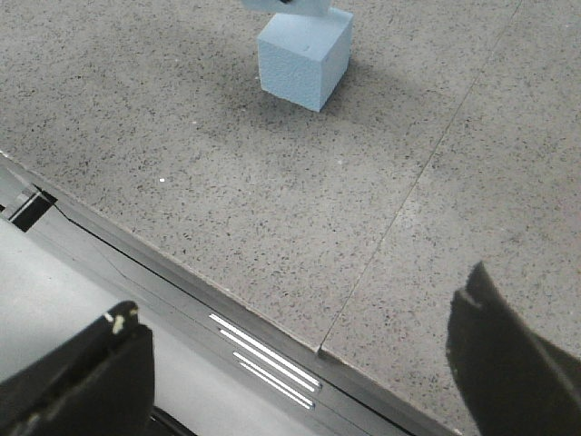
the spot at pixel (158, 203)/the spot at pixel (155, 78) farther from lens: The spot at pixel (155, 78)
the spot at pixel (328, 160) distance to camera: 37.5 cm
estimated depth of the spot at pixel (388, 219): 34.7 cm
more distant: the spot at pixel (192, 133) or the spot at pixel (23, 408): The spot at pixel (192, 133)
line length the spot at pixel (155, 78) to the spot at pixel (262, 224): 18.6 cm
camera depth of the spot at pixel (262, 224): 34.7 cm
